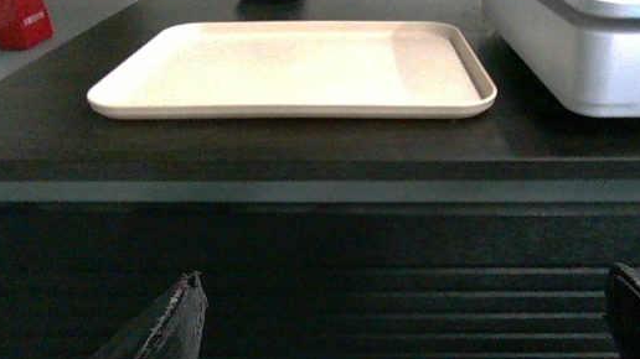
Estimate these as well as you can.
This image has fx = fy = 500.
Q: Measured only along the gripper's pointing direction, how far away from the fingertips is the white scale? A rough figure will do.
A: Approximately 221 mm.
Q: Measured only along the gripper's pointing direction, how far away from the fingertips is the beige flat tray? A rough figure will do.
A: Approximately 361 mm.
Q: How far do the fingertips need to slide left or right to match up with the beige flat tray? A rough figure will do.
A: 61 mm to the left.
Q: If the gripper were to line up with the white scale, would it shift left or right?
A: Right.
